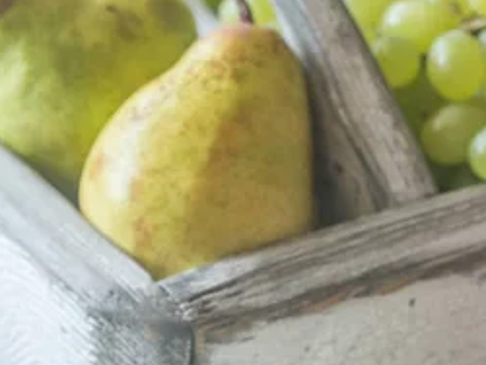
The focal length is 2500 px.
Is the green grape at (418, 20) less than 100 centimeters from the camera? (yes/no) Yes.
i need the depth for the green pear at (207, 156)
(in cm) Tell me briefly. Along the camera's viewing axis, the green pear at (207, 156) is 78.4 centimeters out.
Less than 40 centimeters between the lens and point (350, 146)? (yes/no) No.
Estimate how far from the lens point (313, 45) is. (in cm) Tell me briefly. The camera sees point (313, 45) at a depth of 81.8 centimeters.
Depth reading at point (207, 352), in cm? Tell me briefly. The camera sees point (207, 352) at a depth of 76.0 centimeters.
